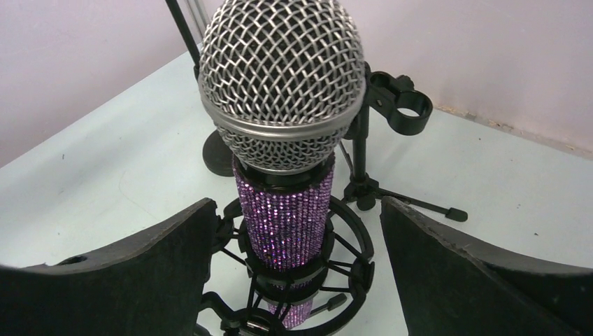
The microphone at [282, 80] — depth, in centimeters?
about 8.2 centimeters
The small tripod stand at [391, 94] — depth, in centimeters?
about 22.1 centimeters
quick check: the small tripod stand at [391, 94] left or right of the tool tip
right
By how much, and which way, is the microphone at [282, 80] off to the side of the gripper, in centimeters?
0.4 centimeters left
